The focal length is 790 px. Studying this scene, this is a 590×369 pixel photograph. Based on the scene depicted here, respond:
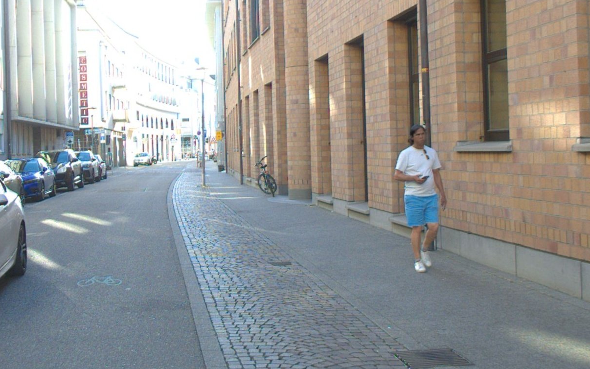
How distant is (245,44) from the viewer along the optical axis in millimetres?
32551

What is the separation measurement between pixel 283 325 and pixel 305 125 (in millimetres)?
15028

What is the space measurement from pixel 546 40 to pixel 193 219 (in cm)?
1038

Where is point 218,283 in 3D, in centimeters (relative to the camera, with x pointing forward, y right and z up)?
(952, -92, -113)

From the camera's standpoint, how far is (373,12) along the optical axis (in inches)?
567

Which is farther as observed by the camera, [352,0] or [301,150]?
[301,150]

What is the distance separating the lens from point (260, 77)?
27.9m

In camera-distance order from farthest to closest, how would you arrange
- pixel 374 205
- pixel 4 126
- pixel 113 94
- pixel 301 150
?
pixel 113 94
pixel 4 126
pixel 301 150
pixel 374 205

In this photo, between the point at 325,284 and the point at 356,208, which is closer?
the point at 325,284

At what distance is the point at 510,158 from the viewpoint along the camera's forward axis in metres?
9.35

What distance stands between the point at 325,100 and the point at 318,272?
32.2 ft

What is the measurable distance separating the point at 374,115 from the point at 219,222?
3980mm

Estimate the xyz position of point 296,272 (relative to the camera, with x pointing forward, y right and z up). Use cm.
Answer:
(1015, 1, -106)

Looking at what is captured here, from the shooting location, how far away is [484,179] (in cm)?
1005

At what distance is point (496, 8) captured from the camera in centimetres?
1070

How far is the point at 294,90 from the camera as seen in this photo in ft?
72.2

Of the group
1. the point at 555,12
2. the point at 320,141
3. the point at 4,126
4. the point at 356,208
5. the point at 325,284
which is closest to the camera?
the point at 555,12

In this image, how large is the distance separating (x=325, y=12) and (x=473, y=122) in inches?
322

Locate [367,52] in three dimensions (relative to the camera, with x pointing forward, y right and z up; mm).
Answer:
(14902, 1357, 2362)

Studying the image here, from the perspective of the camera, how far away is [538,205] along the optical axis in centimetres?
873

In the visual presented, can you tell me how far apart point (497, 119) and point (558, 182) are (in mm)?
2563

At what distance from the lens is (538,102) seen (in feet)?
28.2

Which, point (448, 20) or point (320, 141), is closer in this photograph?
point (448, 20)
